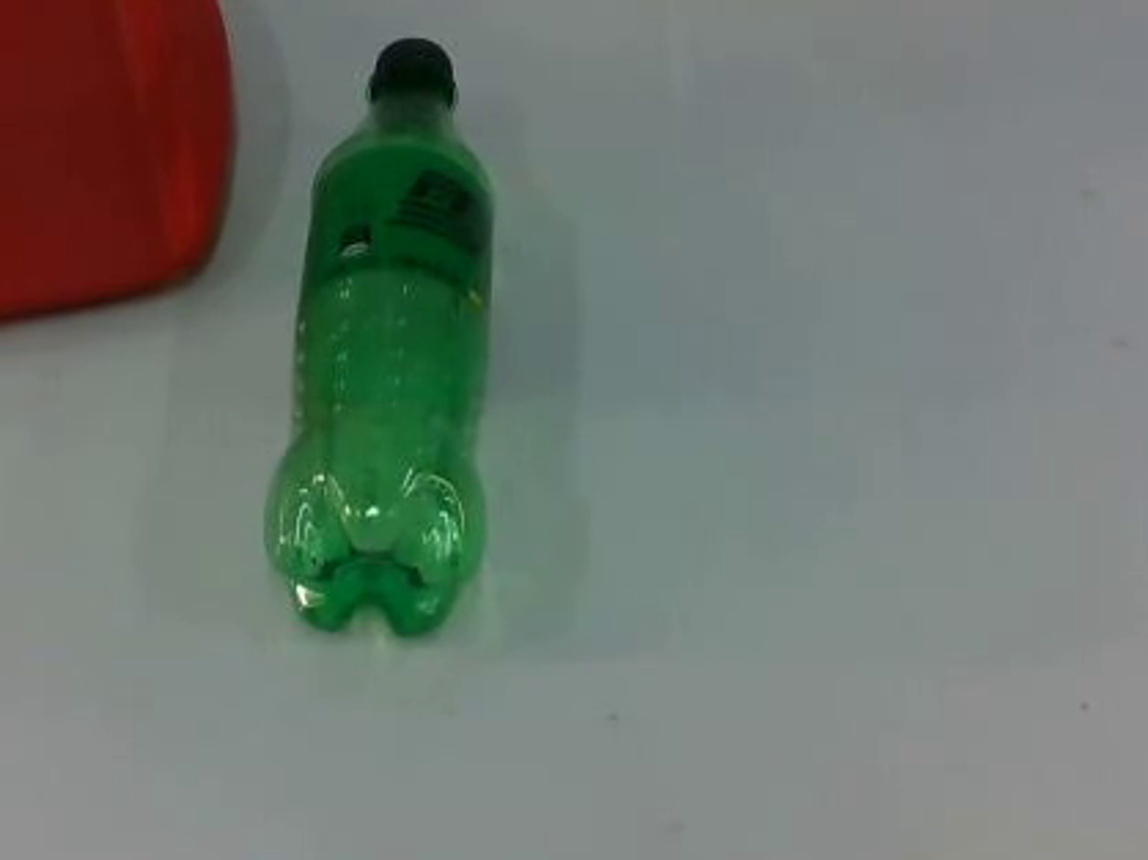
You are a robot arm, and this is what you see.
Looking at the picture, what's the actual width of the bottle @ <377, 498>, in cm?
Looks like 5.7 cm.
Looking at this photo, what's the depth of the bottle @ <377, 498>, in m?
Roughly 0.454 m.
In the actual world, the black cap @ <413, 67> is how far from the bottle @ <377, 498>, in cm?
Around 21.2 cm.
